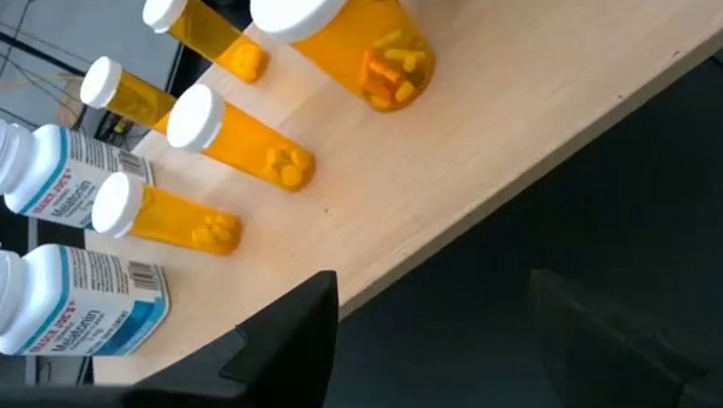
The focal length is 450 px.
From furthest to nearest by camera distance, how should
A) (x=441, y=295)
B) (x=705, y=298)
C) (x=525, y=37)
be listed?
(x=441, y=295), (x=705, y=298), (x=525, y=37)

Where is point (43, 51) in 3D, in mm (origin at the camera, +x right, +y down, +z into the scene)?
(-1857, -889, 2734)

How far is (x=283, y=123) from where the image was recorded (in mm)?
242

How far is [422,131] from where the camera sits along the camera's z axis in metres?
0.187

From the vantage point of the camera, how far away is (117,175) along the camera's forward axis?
0.195 metres

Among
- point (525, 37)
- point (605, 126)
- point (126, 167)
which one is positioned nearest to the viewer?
point (605, 126)

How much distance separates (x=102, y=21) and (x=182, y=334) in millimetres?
3401

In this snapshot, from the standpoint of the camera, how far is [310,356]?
0.268 feet

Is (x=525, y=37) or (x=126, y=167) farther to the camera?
(x=126, y=167)

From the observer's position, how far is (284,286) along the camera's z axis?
0.675ft

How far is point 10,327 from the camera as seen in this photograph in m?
0.203

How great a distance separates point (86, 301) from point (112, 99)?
0.103 m

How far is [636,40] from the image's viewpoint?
0.478 ft

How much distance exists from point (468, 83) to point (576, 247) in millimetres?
151

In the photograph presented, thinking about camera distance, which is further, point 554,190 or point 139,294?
point 554,190

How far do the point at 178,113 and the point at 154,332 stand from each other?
0.441 ft

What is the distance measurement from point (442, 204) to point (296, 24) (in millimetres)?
82

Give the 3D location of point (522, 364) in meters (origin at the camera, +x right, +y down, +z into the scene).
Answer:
(0.102, 0.101, 0.272)

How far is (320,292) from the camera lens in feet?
0.300

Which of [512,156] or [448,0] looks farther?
[448,0]

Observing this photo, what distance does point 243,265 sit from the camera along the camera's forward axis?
22.6 centimetres

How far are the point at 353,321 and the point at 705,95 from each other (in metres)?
0.285

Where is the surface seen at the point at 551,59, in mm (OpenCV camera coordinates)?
(71, -53, 162)
